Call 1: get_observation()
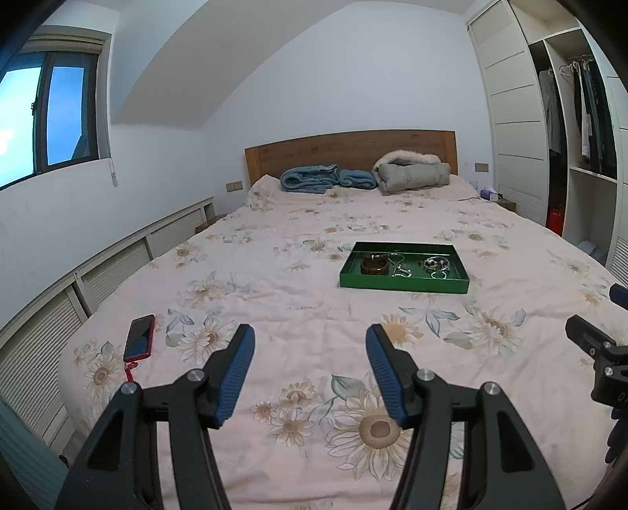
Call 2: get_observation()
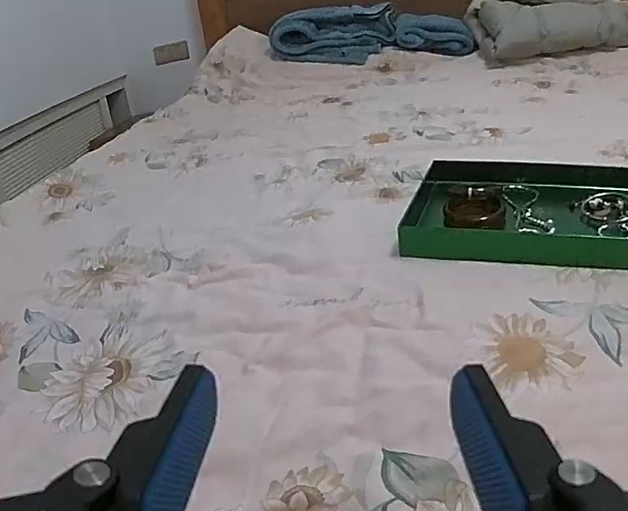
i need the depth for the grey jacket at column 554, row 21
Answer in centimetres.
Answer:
131.2 cm
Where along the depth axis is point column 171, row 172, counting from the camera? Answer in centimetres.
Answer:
94.6 cm
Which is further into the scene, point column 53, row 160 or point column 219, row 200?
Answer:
Point column 53, row 160
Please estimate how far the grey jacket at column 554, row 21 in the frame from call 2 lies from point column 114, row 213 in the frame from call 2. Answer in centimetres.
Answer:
134.3 cm
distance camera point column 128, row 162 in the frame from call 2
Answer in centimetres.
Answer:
103.4 cm
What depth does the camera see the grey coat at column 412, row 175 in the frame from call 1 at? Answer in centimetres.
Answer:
141.0 cm
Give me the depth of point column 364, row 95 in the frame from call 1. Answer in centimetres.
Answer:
164.5 cm
